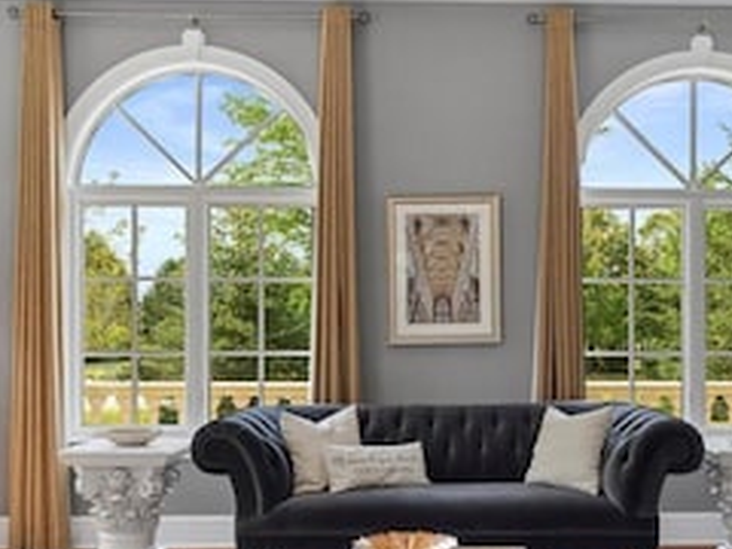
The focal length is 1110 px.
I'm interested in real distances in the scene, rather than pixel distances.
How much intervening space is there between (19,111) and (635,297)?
12.6ft

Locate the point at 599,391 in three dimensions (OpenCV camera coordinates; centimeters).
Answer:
(144, 72, 667)

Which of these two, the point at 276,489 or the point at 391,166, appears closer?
the point at 276,489

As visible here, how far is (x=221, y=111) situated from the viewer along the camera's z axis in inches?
273

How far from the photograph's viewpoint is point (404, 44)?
22.0ft

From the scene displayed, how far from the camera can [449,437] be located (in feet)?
19.9

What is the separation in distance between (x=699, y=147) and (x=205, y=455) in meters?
3.55

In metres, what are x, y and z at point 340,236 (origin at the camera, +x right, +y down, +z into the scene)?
(-0.14, -0.21, 6.54)

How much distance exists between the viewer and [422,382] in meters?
6.60

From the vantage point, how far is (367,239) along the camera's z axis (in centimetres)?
668

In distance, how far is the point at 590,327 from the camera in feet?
22.0

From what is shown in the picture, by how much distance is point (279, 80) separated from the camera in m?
6.77

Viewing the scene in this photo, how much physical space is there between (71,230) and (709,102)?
3979 millimetres

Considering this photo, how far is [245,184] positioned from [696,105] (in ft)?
9.24

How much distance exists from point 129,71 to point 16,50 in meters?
0.66

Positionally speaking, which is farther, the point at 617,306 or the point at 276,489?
the point at 617,306

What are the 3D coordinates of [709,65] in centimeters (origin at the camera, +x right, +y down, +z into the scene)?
(209, -126, 667)

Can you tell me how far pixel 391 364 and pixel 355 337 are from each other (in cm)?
30

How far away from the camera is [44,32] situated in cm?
674

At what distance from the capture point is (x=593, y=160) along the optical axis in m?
6.75
